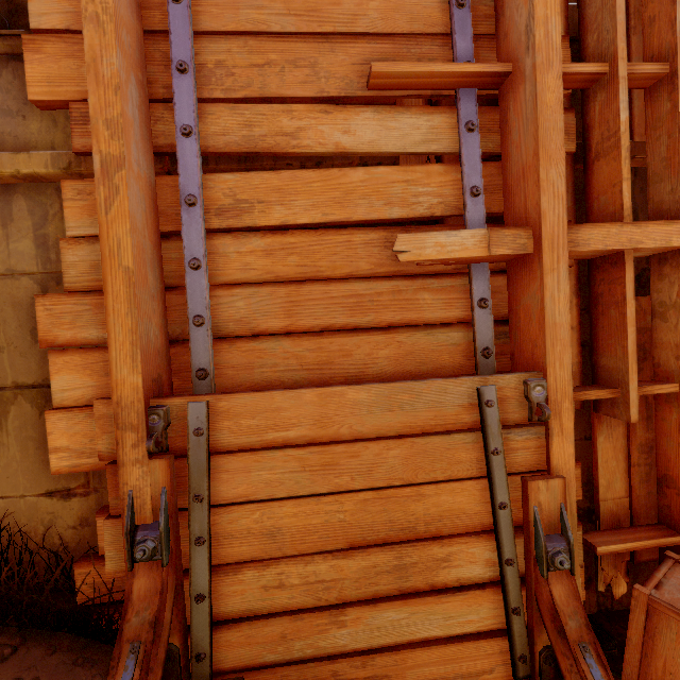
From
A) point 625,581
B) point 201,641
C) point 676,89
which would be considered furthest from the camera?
point 625,581

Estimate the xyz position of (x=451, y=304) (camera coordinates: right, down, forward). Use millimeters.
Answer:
(630, -202, 1930)

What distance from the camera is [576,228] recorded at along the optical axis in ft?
5.66

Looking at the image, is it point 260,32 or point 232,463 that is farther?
point 260,32

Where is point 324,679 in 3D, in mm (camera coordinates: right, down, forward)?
(-75, 1648, 1650)

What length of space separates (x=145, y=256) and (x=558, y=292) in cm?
198

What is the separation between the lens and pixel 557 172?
163 cm

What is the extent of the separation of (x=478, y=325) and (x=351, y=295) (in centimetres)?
74

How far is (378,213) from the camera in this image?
6.16ft

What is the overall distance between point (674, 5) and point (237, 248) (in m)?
2.66

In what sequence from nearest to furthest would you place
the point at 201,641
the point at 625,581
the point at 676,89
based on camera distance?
the point at 201,641, the point at 676,89, the point at 625,581

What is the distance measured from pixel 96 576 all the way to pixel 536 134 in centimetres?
317

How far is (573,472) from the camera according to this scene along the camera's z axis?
5.59 ft

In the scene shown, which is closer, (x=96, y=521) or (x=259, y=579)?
(x=259, y=579)

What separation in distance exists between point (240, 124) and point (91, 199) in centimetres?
86

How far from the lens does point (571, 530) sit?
1.63 metres

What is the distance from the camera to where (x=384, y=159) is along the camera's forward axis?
1.92m

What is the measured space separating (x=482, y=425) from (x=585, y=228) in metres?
1.13

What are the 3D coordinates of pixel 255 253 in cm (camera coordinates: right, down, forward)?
(-45, -47, 183)

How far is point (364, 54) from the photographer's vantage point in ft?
6.06

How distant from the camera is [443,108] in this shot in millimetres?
1893

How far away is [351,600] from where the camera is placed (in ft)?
5.41
